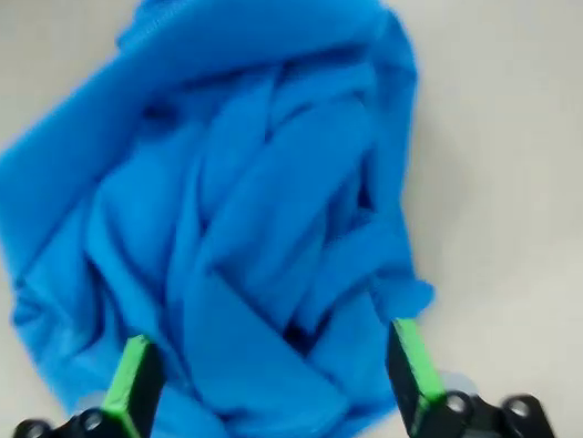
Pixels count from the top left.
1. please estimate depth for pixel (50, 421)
21.8 cm
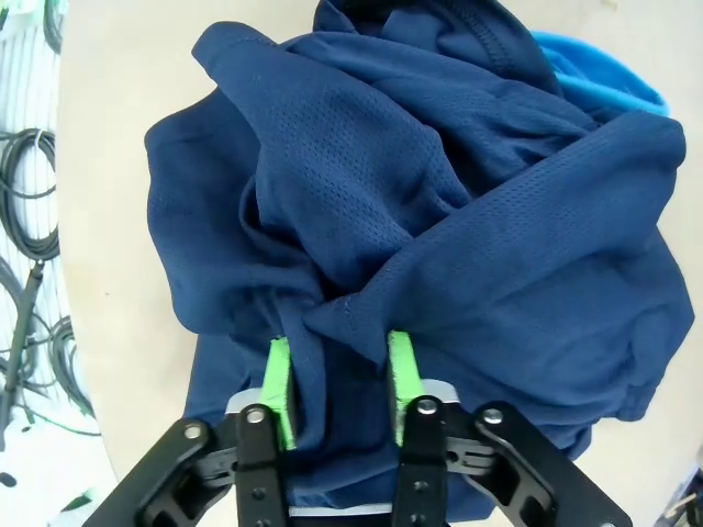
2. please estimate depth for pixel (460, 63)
12.9 cm
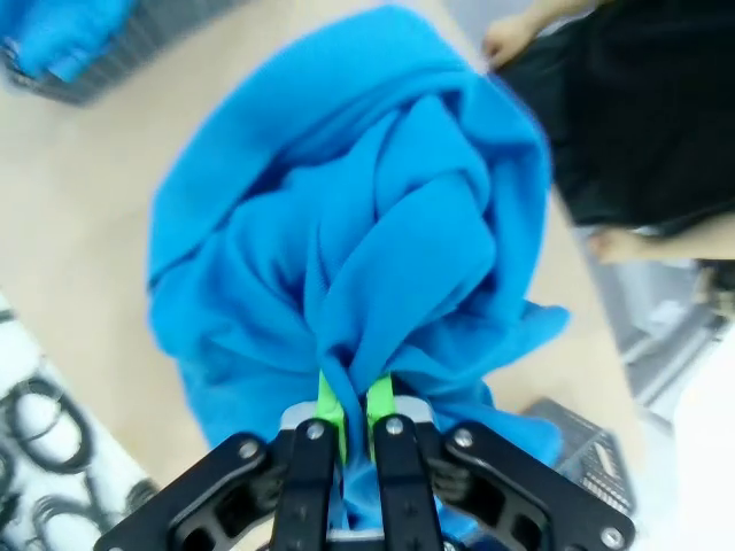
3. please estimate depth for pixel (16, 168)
33.1 cm
